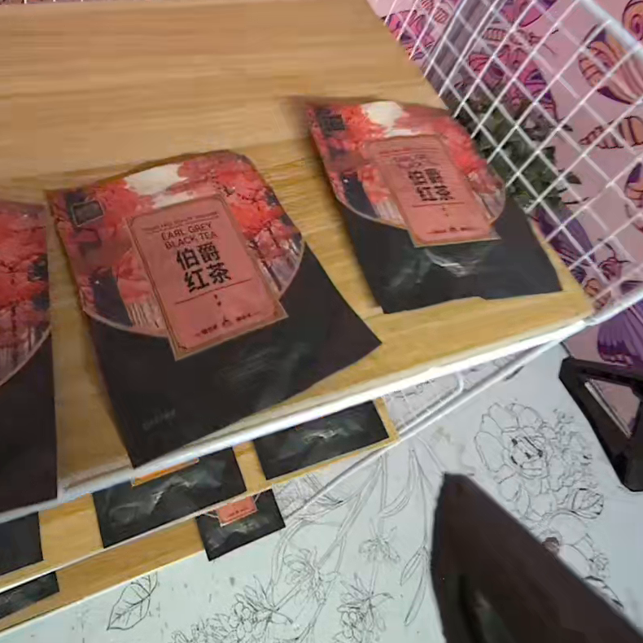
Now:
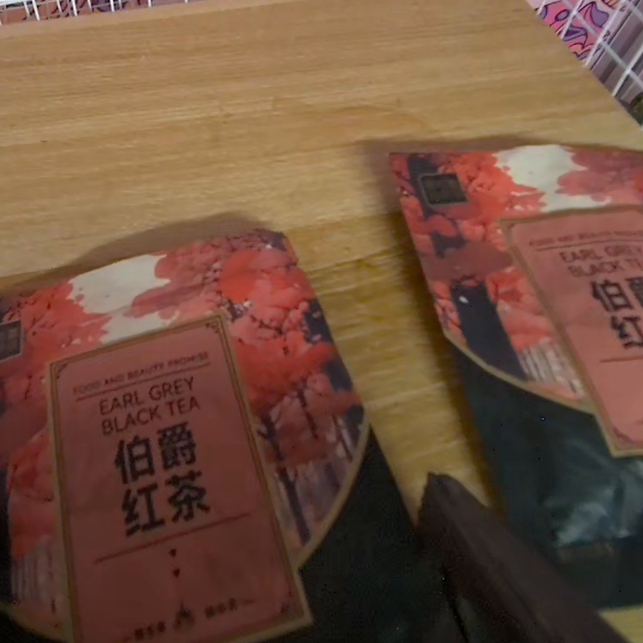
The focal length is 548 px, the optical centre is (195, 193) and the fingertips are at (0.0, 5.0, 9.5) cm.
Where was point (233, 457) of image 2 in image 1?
[239, 256]
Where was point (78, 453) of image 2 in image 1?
[154, 258]
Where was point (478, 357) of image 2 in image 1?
[354, 208]
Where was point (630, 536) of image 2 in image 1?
[421, 282]
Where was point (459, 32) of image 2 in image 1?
[338, 33]
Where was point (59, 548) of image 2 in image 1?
[154, 300]
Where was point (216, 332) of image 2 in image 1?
[220, 201]
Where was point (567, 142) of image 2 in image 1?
[399, 101]
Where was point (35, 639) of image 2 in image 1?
[150, 338]
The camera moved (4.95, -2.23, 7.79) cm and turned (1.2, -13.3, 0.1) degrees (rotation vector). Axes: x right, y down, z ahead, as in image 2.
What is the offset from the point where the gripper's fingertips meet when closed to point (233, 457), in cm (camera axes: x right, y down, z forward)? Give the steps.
In image 1: (239, 256)
Lens distortion: small
Corrected for the turn = (239, 256) rotated by (-1.2, 13.3, -0.1) degrees = (372, 271)
Parallax in y = 271 - 457 = -186 px
Pixels from centre = 271 - 193 = 78 px
Depth = (focal length * move down - pixels from centre * move ahead) / parallax = (548 * (-2.23) - 78 * 7.79) / (-186) = (-1222.04 - 607.62) / (-186) = -1829.66 / (-186) = 9.8 cm
Right of the camera ~ 0.7 cm
Down from the camera ~ 4.5 cm
Offset = (right, down, depth) - fingertips = (0.7, 4.5, 9.8) - (0.0, 5.0, 9.5) = (0.7, -0.5, 0.3) cm
Between the fingers? maybe
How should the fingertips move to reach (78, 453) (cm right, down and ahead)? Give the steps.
In image 1: (154, 258)
Lens distortion: small
Corrected for the turn = (154, 258) rotated by (-1.2, 13.3, -0.1) degrees = (282, 270)
Parallax in x = 282 - 78 = 204 px
Pixels from centre = 282 - 195 = 87 px
Depth = (focal length * move right - pixels from centre * move ahead) / parallax = (548 * 4.95 - 87 * 7.79) / 204 = (2712.6 - 677.73) / 204 = 2034.87 / 204 = 10.0 cm
Right of the camera ~ -2.1 cm
Down from the camera ~ 4.4 cm
Offset = (right, down, depth) - fingertips = (-2.1, 4.4, 10.0) - (0.0, 5.0, 9.5) = (-2.1, -0.6, 0.5) cm
Between the fingers? maybe
